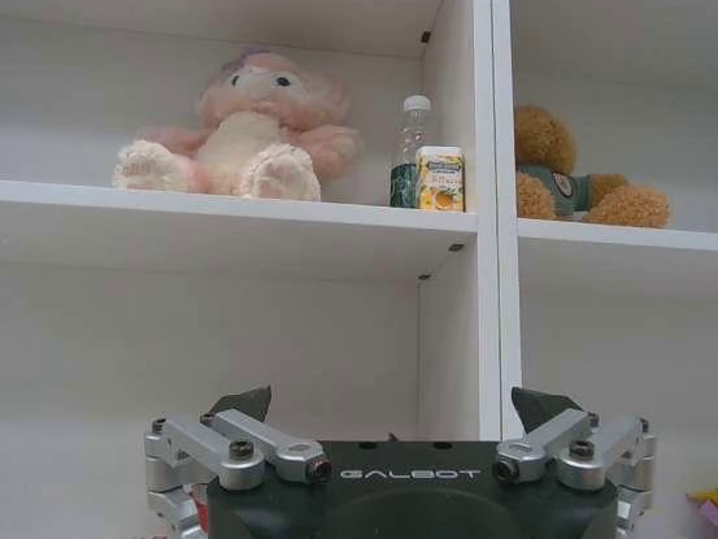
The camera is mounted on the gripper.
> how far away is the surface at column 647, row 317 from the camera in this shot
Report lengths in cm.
~70.8 cm
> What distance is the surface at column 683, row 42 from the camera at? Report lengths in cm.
~69.2 cm
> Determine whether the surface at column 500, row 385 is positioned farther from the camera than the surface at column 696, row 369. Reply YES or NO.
NO
